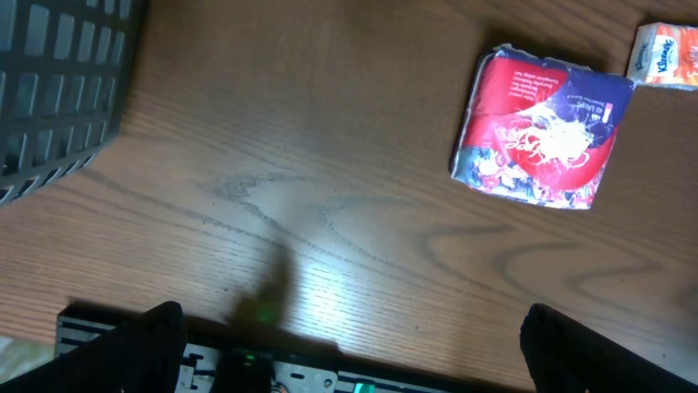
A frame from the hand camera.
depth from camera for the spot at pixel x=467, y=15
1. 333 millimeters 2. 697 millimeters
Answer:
1.
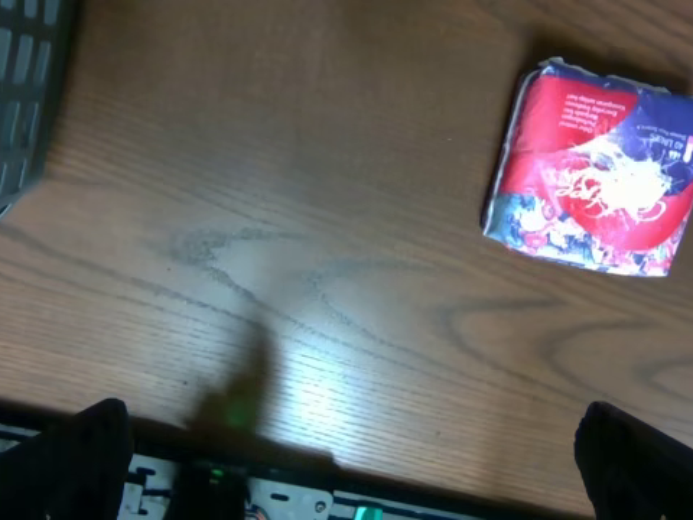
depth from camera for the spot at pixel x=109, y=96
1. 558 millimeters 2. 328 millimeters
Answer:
2.
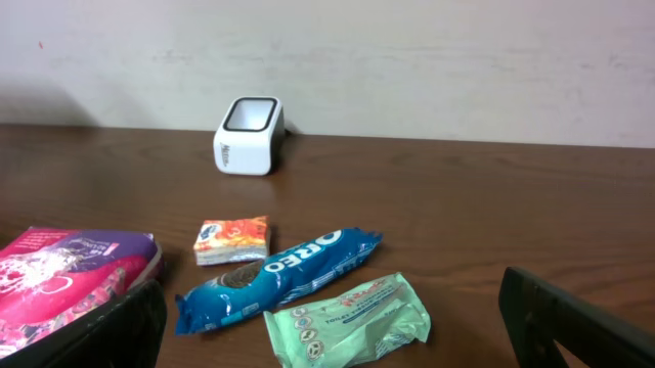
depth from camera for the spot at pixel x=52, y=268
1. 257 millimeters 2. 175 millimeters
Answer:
1.
